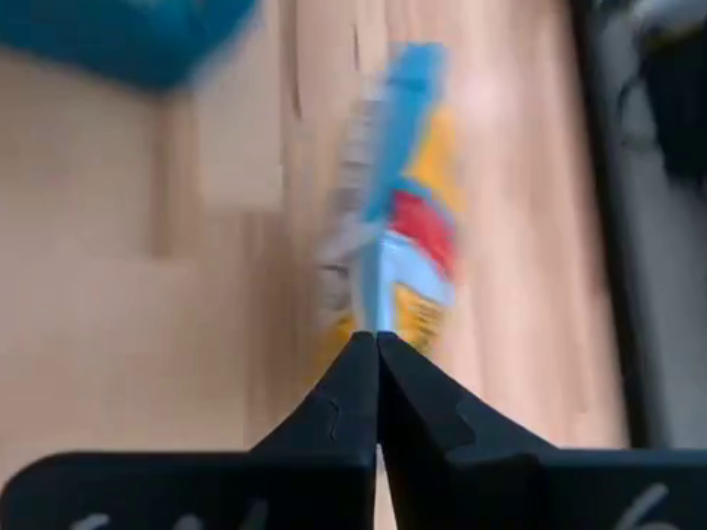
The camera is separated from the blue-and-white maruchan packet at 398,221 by 13 centimeters.
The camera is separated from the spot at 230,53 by 22 centimeters.
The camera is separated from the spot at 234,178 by 21 centimeters.
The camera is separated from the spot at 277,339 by 21 centimeters.
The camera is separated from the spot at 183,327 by 19 centimeters.
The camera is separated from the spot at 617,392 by 32 centimeters.
